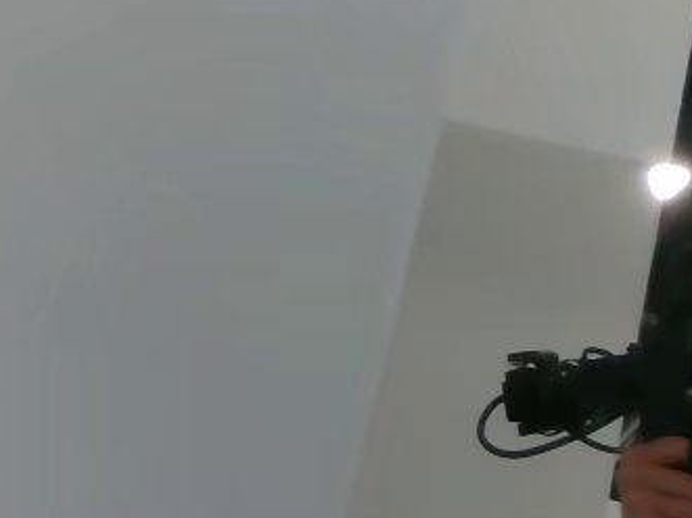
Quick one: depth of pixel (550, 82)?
It's about 211.8 cm away.
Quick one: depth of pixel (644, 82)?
It's about 212.6 cm away.
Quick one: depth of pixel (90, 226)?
It's about 89.9 cm away.
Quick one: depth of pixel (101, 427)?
It's about 84.6 cm away.
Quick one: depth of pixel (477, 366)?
It's about 189.1 cm away.
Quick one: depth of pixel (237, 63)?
It's about 96.9 cm away.
